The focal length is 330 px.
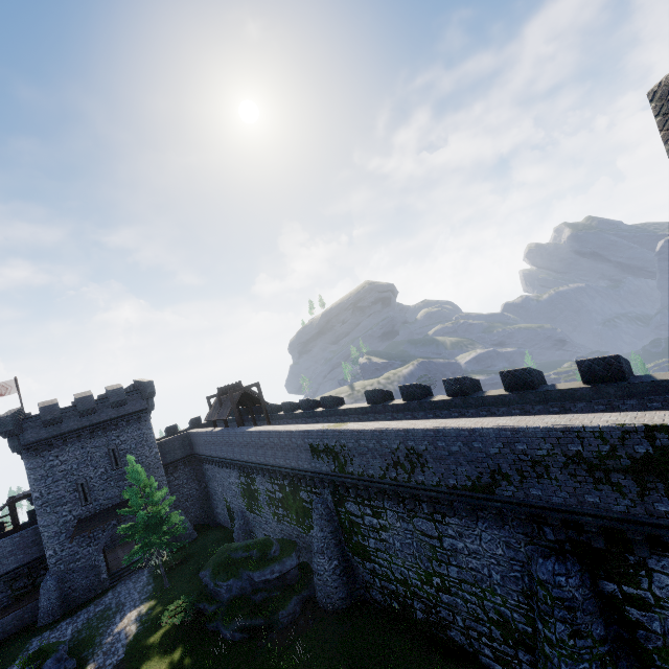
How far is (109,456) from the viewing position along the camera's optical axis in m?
32.1

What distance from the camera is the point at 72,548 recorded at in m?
29.1

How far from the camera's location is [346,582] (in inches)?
774

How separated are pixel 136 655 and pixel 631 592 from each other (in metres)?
25.7

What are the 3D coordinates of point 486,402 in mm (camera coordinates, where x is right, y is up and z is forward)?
(7073, -3184, 15555)

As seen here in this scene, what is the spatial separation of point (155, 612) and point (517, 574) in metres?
25.1

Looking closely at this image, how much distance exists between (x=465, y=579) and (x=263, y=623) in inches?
500

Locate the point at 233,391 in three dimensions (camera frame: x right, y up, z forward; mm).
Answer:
(-9085, -5131, 30125)

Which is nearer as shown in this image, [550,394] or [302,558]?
[550,394]

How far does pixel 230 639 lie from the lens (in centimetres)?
1911

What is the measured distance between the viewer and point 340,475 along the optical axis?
18.2 meters

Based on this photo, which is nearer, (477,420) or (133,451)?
(477,420)

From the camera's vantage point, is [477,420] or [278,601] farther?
[278,601]

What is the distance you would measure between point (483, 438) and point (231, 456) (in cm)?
2431

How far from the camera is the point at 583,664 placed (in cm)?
977

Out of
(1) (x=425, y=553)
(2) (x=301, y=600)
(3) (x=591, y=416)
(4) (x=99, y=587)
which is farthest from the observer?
(4) (x=99, y=587)

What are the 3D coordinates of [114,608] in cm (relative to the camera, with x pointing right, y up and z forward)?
(-1700, -2120, 2584)

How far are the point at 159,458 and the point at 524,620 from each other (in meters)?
33.7

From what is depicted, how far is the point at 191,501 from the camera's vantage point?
38.1 meters

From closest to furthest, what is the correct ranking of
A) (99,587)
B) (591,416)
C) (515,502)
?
1. (591,416)
2. (515,502)
3. (99,587)

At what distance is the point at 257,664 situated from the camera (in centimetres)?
1712

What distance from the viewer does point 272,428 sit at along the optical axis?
2405 cm

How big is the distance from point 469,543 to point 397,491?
3595mm
